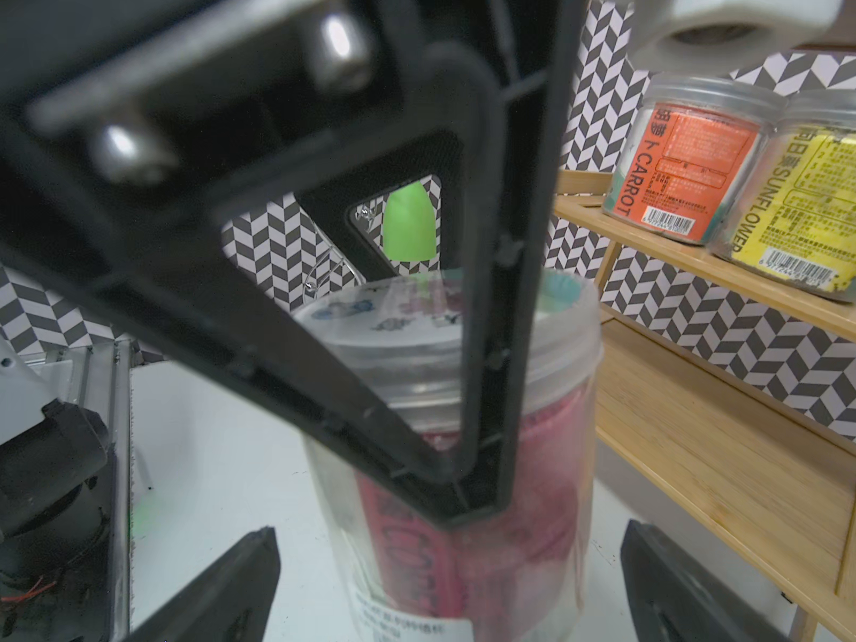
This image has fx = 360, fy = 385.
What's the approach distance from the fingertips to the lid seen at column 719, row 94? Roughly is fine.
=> 18 cm from the fingertips.
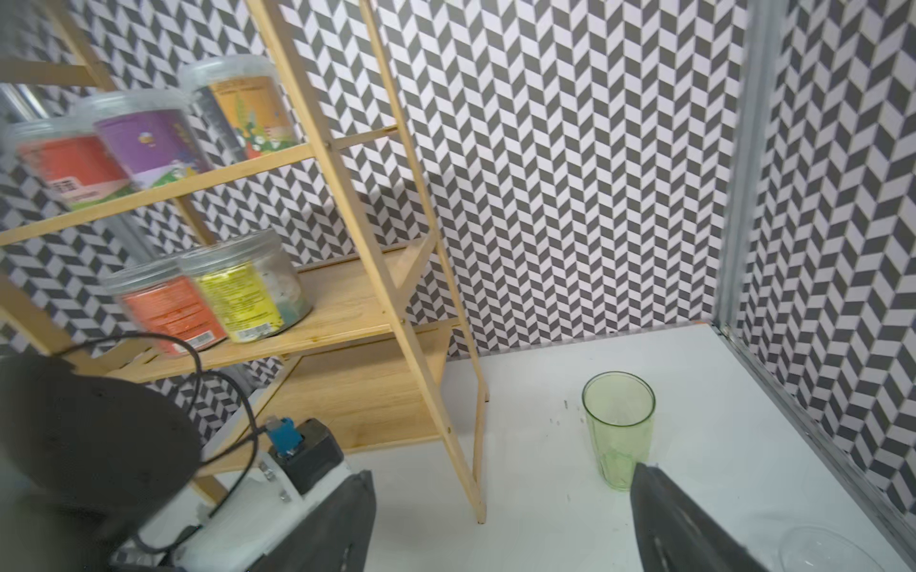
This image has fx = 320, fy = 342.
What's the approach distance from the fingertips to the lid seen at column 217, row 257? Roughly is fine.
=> 20 cm from the fingertips.
